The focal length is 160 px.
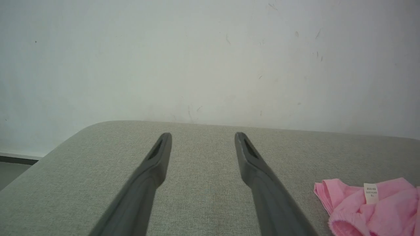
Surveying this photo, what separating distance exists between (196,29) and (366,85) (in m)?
0.583

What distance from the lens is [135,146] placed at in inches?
13.74

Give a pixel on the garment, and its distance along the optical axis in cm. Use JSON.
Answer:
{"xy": [371, 210], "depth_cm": 18.1}

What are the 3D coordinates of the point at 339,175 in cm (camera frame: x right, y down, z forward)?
(23.4, 11.0, 28.1)

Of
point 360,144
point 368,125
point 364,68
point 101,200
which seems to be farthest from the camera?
point 368,125

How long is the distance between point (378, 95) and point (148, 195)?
2.522ft

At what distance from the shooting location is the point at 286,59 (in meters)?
0.500

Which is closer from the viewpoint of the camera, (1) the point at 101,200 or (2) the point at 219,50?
(1) the point at 101,200

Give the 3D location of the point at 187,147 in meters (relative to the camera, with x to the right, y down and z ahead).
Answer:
(-0.045, 0.071, 0.346)

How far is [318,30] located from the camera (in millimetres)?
459

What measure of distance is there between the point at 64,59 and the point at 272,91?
72.8 centimetres

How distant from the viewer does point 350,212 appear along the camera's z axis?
184 millimetres

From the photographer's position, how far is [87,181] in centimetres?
26.2

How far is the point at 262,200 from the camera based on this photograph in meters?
0.065

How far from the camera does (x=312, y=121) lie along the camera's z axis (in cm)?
58.8

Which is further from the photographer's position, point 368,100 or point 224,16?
point 368,100

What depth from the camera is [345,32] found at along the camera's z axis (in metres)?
0.455

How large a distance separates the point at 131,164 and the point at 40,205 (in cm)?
13.6
